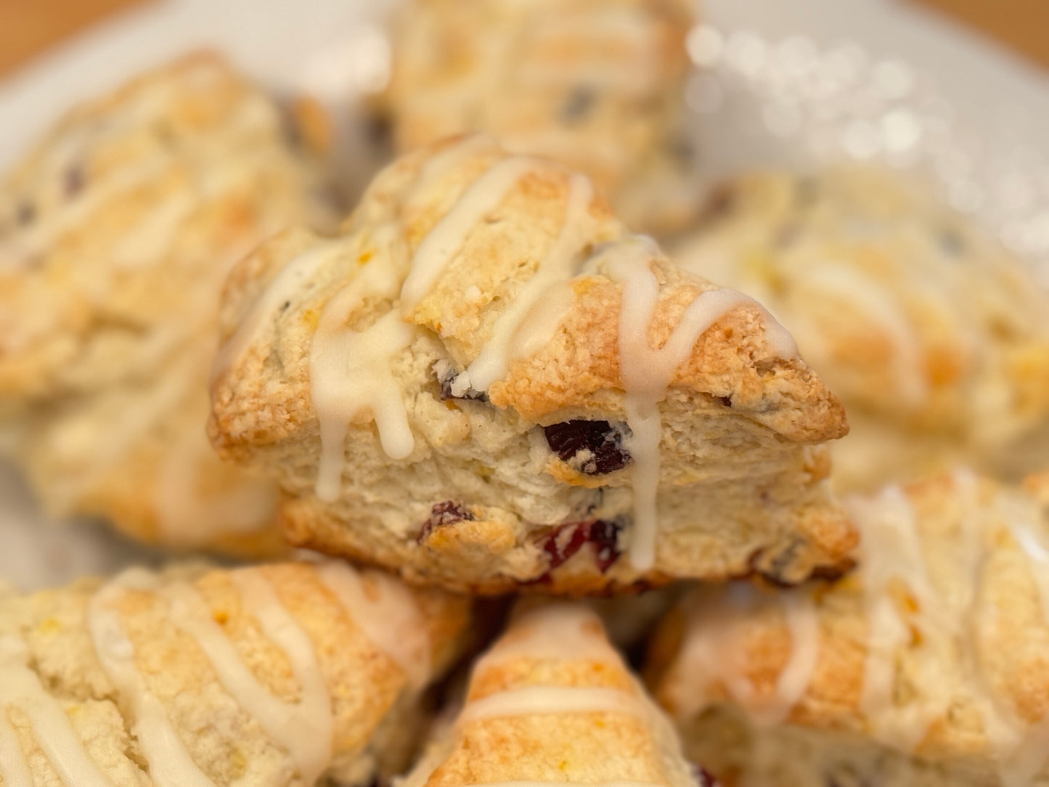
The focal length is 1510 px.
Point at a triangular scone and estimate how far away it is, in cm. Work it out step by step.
Position in the image: (520, 389)
Edge pixels: (226, 311), (841, 510)
Size in pixels = sqrt((841 - 226)**2 + (510 - 311)**2) = 646 px
Physical size ~ 8.0 cm
Depth = focal length * physical size / size in pixels = 1510 * 8.0 / 646 = 18.7 cm
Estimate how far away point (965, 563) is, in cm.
20.6
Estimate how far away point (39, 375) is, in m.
0.24
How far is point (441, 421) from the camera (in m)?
0.18
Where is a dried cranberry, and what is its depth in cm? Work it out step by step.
Position in the image: (589, 444)
Edge pixels: (544, 433), (629, 457)
Size in pixels = sqrt((629 - 544)**2 + (457 - 433)**2) = 88 px
Physical size ~ 1.1 cm
Depth = focal length * physical size / size in pixels = 1510 * 1.1 / 88 = 18.9 cm
